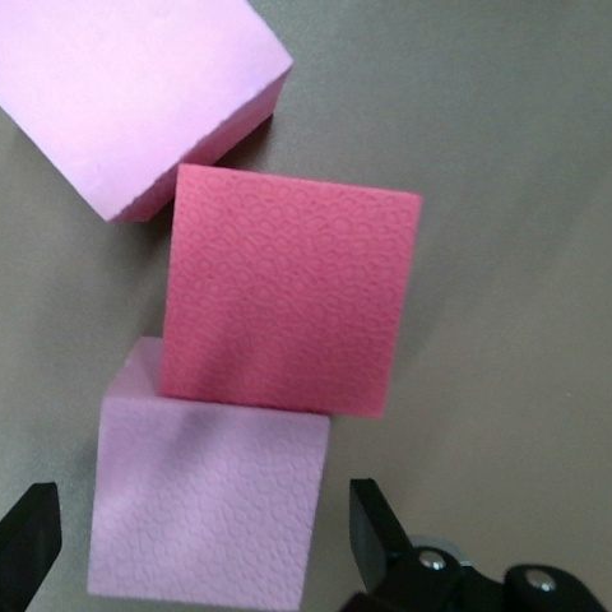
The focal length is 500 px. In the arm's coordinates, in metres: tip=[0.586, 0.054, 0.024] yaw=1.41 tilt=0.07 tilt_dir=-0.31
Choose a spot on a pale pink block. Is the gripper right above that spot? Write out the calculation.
Pale pink block: at (205, 494)
Spot straight below the gripper: (205, 487)
Offset right in the image ~ 0.002 m
Offset up in the image ~ 0.017 m
Image right, in the arm's axes = (cos(yaw), sin(yaw)) = (cos(1.41), sin(1.41)) = (0.160, 0.987)
Image up, in the arm's axes = (-sin(yaw), cos(yaw)) = (-0.987, 0.160)
Move = offset right * image right + offset up * image up = 0.002 * (0.160, 0.987) + 0.017 * (-0.987, 0.160) = (-0.016, 0.005) m
New position = tip + move = (0.586, 0.054) + (-0.016, 0.005) = (0.570, 0.059) m
Distance to move = sqrt((-0.016)**2 + 0.005**2) = 0.017 m
Lined up (within 0.02 m)? 0.017 < 0.02, so yes
